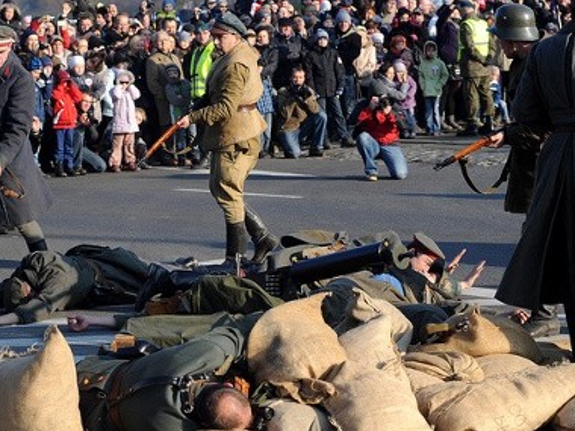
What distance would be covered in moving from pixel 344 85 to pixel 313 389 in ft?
106

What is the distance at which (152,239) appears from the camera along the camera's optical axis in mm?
29390

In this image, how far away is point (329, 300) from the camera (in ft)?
55.0

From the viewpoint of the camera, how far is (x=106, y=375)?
14.6 meters

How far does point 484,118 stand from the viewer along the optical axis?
47.9m

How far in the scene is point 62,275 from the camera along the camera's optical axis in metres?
21.9

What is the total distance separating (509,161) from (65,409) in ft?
21.5

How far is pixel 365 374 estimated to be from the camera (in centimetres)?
1451

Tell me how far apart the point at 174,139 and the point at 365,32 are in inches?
195

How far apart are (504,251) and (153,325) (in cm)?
887

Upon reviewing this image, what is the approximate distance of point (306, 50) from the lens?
45002 millimetres

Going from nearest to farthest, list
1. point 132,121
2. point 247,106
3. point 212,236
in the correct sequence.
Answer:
point 247,106 → point 212,236 → point 132,121

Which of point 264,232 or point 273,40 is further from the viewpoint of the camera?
point 273,40

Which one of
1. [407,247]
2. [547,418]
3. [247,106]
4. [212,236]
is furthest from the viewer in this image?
[212,236]

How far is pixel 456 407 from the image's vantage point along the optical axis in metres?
14.4

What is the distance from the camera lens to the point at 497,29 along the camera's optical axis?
783 inches

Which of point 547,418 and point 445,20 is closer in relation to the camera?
point 547,418

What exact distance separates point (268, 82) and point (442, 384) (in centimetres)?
2897

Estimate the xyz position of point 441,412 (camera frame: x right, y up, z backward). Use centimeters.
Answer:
(65, -84, -1448)

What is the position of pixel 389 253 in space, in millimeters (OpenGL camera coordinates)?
(569, -211, -18987)

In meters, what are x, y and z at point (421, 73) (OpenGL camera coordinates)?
(1.84, 1.96, -46.88)

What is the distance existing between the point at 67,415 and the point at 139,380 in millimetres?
338

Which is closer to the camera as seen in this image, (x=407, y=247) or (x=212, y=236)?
(x=407, y=247)
